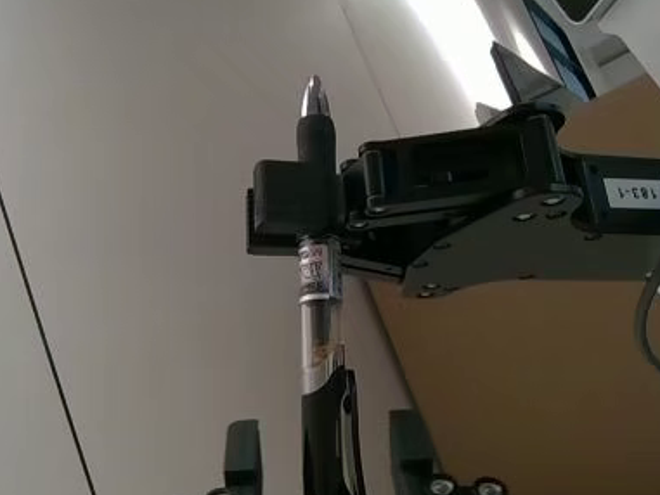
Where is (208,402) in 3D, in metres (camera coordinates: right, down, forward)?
(-0.126, 0.161, 0.712)

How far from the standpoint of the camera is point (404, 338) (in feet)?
3.39

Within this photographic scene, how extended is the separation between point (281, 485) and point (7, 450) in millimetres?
320

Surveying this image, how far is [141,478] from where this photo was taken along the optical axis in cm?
61.0

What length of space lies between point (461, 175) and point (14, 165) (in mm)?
552

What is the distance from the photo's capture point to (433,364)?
1.01 meters

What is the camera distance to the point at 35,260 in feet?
1.98

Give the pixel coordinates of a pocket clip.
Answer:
(316, 402)

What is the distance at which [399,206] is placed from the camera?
0.18 metres

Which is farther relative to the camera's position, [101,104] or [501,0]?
[501,0]

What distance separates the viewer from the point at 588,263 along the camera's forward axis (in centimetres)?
21.9

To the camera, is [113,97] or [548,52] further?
[548,52]

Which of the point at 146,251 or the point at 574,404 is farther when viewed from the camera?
the point at 574,404

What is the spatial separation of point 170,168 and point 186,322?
0.627 feet

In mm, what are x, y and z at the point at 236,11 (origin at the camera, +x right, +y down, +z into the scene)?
(-152, -385, 1089)

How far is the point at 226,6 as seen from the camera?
1070 millimetres

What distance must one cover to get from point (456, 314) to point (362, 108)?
52.3 cm

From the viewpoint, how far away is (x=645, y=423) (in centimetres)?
87.3
